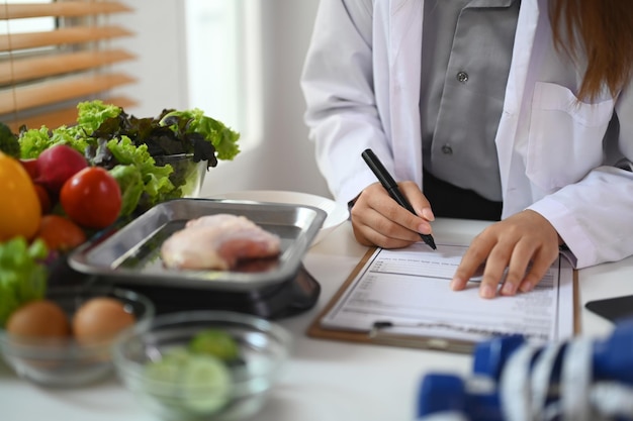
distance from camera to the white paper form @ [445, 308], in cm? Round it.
110
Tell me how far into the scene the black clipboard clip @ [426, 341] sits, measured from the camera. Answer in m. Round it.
1.02
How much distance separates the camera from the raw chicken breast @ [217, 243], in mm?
1038
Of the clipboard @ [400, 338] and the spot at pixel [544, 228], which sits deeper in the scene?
spot at pixel [544, 228]
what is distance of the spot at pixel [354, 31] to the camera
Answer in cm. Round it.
155
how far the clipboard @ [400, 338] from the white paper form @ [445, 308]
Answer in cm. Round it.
8
